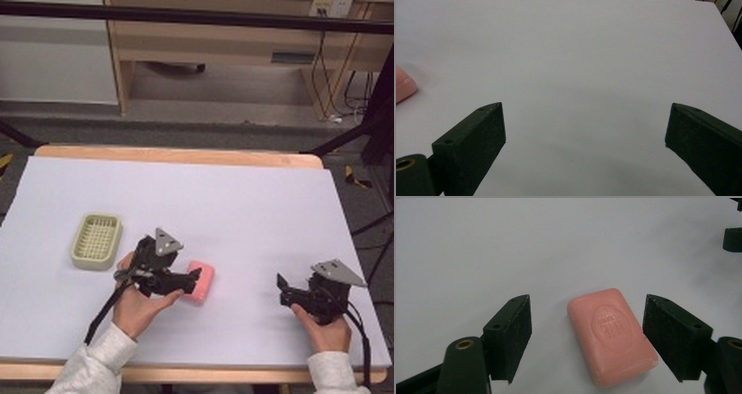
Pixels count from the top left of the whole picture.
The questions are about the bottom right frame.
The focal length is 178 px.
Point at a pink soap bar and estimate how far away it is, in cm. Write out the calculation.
Location: (612, 337)
Edge pixels: (594, 292), (629, 378)
Size in pixels = sqrt((629 - 594)^2 + (378 - 292)^2) = 93 px
Actual size ≈ 7.4 cm
Depth = focal length * actual size / size in pixels = 178 * 7.4 / 93 = 14.2 cm
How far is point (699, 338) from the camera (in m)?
0.067
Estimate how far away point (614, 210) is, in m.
0.278
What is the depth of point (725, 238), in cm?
18.0
